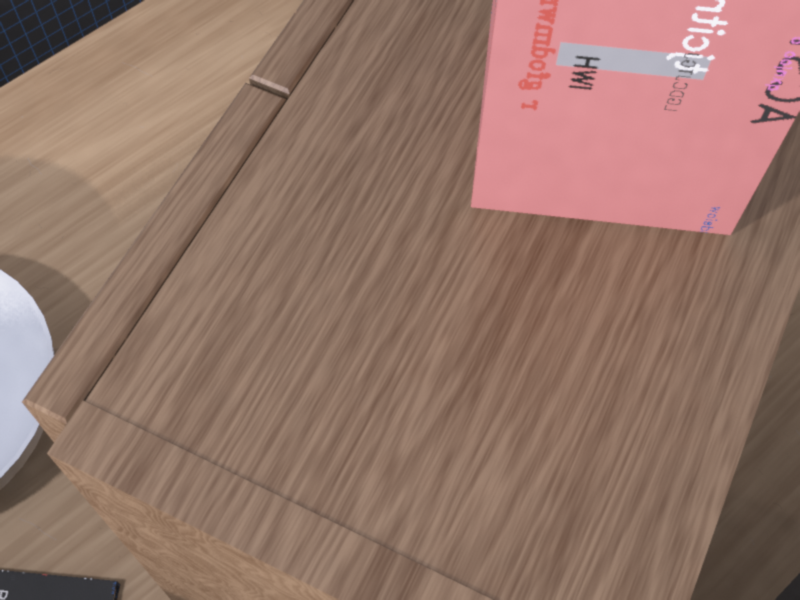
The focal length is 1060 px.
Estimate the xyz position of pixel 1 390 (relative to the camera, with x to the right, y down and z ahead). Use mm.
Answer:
(-283, 64, 753)

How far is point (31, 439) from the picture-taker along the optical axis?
669 millimetres

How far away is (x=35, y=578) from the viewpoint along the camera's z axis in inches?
27.04

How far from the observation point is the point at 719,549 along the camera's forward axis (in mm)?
712

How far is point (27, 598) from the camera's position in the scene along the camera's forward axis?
0.681m

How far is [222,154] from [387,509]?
0.116 m

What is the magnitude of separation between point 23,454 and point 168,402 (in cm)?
44.1

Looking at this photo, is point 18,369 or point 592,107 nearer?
point 592,107

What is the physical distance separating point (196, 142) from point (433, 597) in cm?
66.7

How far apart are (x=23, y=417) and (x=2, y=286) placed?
92 mm

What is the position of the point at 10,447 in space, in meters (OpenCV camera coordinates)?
(-0.267, 0.101, 0.727)

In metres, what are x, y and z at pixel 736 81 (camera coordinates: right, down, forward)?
(0.076, -0.049, 0.240)

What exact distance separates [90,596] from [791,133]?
0.541 metres

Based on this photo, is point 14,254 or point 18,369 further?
point 14,254

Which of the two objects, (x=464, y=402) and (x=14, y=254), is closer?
(x=464, y=402)

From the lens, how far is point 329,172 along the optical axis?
30.5cm

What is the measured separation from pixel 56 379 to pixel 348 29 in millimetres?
139

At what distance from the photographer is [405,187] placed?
0.992 feet

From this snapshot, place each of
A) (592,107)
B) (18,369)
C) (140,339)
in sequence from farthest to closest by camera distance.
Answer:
(18,369)
(140,339)
(592,107)

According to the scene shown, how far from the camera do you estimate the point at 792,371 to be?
77.3 centimetres

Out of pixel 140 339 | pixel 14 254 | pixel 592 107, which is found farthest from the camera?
pixel 14 254

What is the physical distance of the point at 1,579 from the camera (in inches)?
27.01

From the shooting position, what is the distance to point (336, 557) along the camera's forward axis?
0.253 meters
